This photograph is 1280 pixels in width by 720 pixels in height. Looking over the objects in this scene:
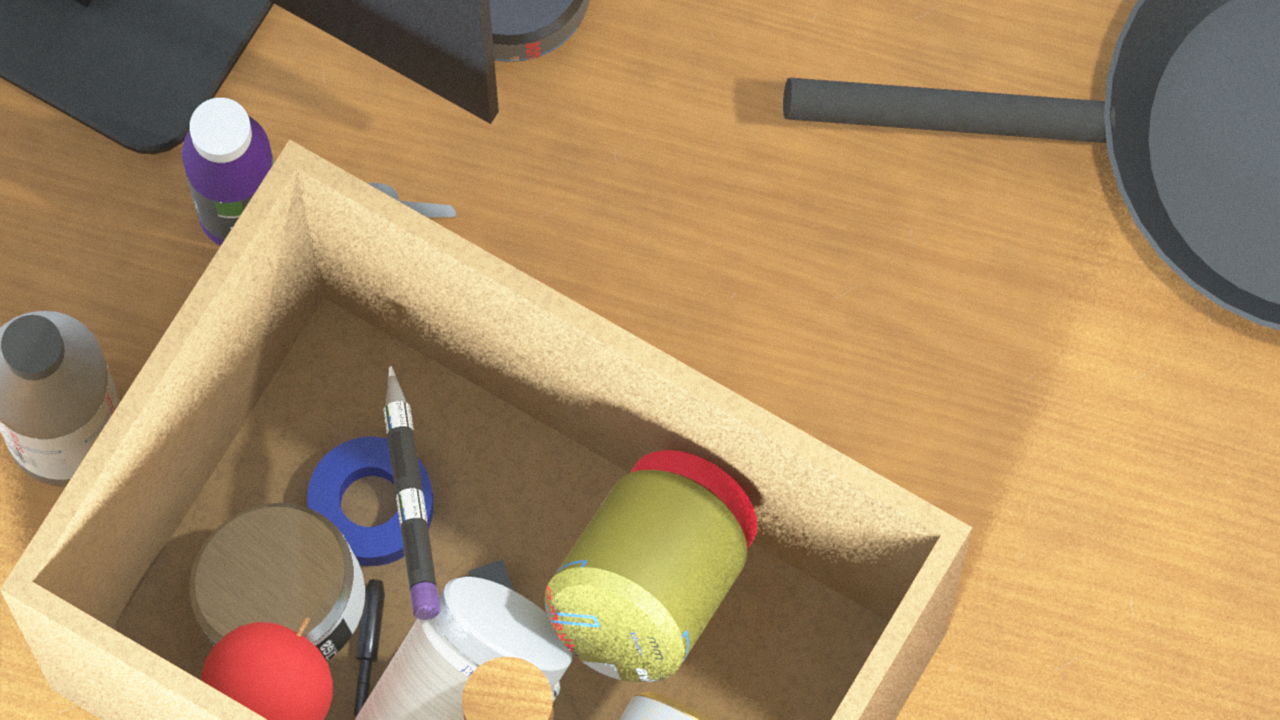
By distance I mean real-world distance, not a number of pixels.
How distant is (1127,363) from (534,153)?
0.33 metres

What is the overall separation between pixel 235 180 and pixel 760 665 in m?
0.36

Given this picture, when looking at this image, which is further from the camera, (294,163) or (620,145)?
(620,145)

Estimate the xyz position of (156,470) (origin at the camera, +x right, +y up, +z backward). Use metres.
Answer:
(-0.239, -0.055, -2.588)

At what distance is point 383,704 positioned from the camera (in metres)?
2.56

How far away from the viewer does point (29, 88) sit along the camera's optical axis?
9.057 feet

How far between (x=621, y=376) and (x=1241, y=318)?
378 mm

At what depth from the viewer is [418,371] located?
2724mm

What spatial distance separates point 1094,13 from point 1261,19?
88 mm

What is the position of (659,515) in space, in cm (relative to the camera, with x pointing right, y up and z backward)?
(0.9, -7.6, -254.1)

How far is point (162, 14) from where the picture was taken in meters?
2.77

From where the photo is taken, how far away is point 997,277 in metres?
2.74

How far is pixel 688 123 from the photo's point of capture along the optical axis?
9.068 ft

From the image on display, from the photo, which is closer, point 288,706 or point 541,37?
point 288,706

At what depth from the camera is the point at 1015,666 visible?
2682 millimetres

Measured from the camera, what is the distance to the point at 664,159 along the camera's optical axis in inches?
108.60

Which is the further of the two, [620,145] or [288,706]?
[620,145]
